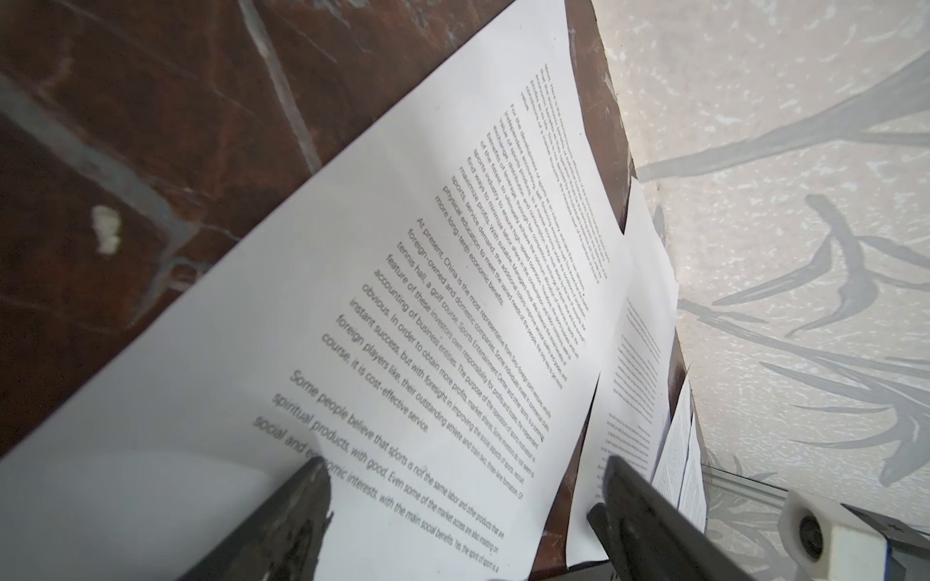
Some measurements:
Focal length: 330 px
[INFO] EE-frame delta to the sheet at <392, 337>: Left 2.4 centimeters, up 2.0 centimeters, forward 3.7 centimeters
